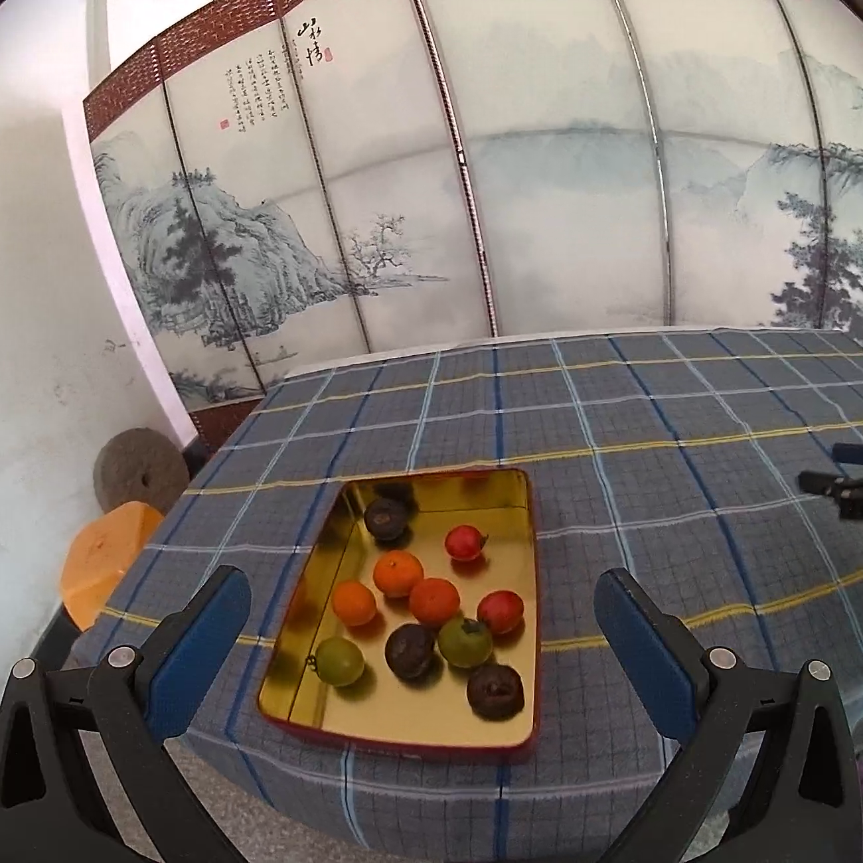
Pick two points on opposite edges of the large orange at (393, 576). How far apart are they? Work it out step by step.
Actual size ≈ 3.9 cm
Endpoints: (381, 590), (413, 555)
Size in the image = √((413 - 381)² + (590 - 555)²) = 47 px
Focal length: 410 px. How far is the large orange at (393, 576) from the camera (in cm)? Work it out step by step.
Depth = focal length · actual size / size in the image = 410 · 3.9 / 47 = 34.0 cm
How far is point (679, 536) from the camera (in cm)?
29.9
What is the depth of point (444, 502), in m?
0.39
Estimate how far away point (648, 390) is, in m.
0.49
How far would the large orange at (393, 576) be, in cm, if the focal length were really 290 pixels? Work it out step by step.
Depth = focal length · actual size / size in the image = 290 · 3.9 / 47 = 24.1 cm
